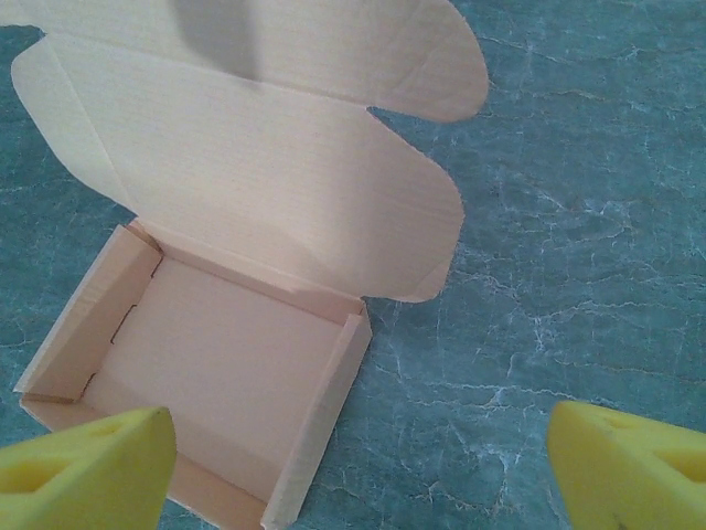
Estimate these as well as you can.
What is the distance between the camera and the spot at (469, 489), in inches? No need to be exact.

That's 8 in.

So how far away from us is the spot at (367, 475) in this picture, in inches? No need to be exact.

Depth: 9 in.

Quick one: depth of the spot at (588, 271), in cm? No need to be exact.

Its depth is about 24 cm.

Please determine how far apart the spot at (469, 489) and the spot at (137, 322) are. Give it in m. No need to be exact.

Somewhere around 0.21 m.

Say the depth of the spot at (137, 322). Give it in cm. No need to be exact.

Roughly 27 cm.

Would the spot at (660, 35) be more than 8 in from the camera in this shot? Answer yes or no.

Yes.

